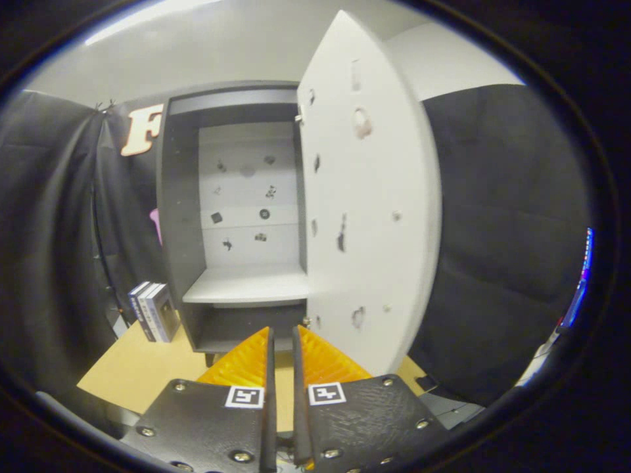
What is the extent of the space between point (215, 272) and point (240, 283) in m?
0.139

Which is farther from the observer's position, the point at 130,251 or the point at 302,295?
the point at 130,251

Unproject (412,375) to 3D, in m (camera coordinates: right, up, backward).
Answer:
(0.364, -0.533, -0.536)

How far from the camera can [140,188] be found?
69.3 centimetres

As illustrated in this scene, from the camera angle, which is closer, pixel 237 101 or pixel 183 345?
pixel 237 101

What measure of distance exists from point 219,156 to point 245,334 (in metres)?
0.712

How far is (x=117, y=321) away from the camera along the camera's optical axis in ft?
2.183

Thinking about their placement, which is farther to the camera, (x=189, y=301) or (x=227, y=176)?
(x=227, y=176)

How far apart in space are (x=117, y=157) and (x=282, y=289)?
1008 mm

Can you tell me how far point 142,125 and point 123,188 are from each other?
14.24 inches

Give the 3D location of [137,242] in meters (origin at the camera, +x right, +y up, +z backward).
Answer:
(-0.785, -0.023, -0.718)

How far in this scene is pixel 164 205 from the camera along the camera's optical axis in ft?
1.292

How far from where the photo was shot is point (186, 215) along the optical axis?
0.549 metres

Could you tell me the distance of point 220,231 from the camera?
2.349 ft

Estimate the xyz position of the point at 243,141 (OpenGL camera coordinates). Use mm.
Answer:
(-249, 405, -688)

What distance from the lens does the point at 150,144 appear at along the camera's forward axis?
663 mm

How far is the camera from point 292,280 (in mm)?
629

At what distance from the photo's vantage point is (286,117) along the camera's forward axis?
0.629 m

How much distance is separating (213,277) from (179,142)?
493mm

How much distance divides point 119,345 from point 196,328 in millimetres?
467

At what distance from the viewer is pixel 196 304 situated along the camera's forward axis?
1.832 ft
